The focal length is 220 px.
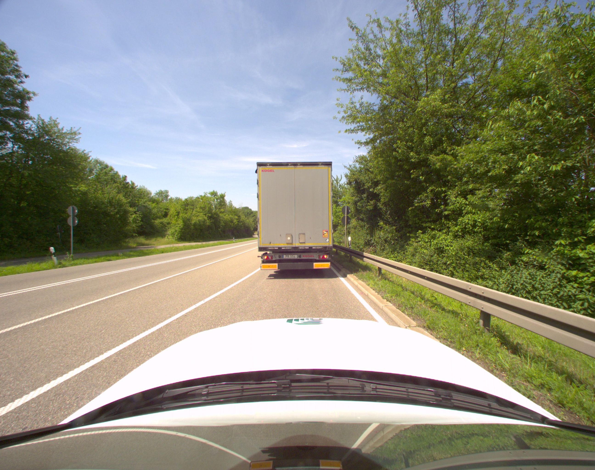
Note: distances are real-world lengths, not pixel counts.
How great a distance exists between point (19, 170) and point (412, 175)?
24.9m

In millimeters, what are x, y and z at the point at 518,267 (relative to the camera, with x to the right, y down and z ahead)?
(4421, 682, 4540)

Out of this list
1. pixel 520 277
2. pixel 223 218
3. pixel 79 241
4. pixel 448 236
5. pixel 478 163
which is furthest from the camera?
pixel 223 218

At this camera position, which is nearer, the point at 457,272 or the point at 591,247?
the point at 591,247

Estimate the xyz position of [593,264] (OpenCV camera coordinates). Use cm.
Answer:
(474, 49, 361)

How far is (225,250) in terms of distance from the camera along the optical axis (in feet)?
75.5

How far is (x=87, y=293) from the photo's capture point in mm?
5901

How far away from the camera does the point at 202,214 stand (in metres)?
52.5

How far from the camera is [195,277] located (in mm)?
7993

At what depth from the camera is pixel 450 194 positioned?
7.50 meters

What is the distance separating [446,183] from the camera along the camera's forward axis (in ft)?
25.7

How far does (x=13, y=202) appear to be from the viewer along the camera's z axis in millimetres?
16573

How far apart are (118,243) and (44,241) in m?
8.43

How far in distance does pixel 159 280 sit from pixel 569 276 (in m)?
10.4

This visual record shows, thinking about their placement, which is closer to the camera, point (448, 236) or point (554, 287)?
point (554, 287)

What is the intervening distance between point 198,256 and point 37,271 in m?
7.36

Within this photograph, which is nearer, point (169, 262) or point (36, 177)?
point (169, 262)

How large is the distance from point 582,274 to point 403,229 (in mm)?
7403

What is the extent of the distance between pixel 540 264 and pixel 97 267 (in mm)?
16161

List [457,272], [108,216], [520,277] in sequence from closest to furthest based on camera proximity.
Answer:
[520,277] → [457,272] → [108,216]

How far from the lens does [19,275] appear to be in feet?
29.4

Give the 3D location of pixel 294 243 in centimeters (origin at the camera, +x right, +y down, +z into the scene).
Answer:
(-24, 33, 756)

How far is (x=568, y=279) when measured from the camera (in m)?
4.14
